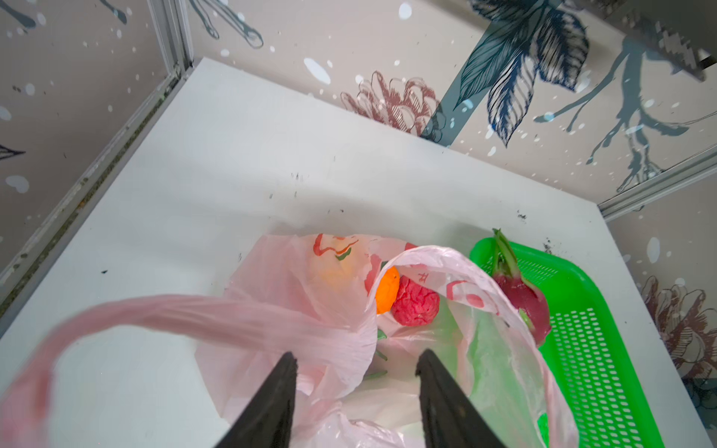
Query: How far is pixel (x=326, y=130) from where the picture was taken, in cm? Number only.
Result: 53.2
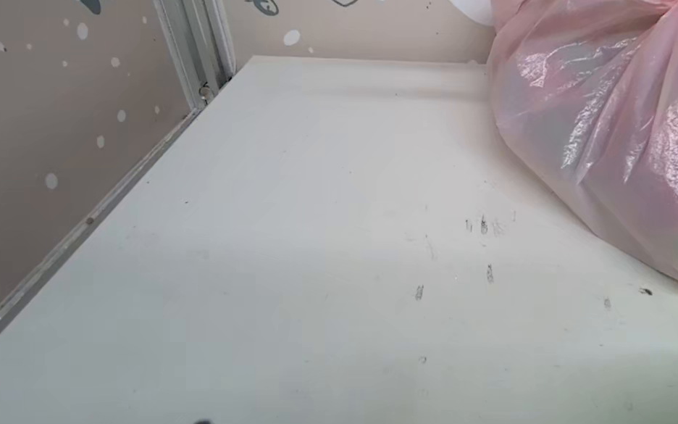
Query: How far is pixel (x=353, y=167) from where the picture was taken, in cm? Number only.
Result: 35.3
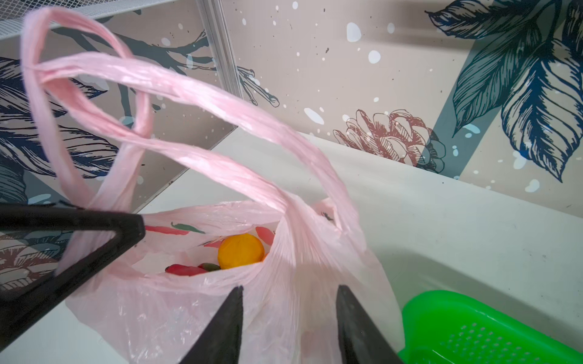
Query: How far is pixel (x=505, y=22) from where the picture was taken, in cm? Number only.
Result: 30.4
